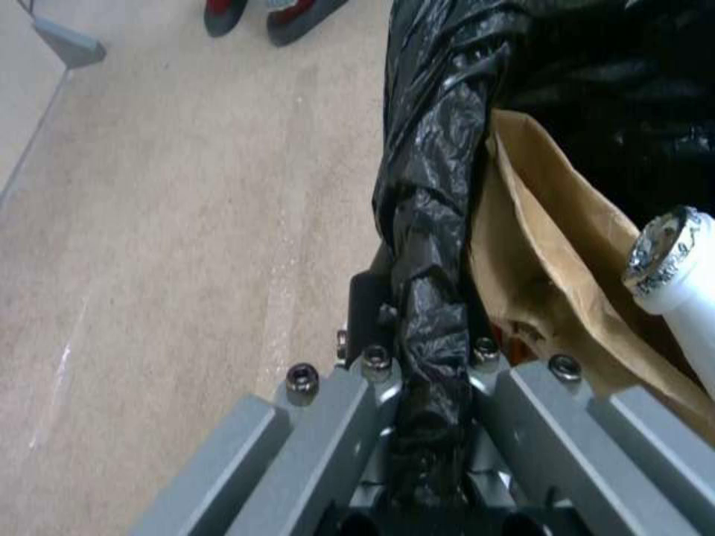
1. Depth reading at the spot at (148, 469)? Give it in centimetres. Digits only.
51.9
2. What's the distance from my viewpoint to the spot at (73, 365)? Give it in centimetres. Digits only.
63.7
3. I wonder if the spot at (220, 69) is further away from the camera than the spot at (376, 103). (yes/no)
yes
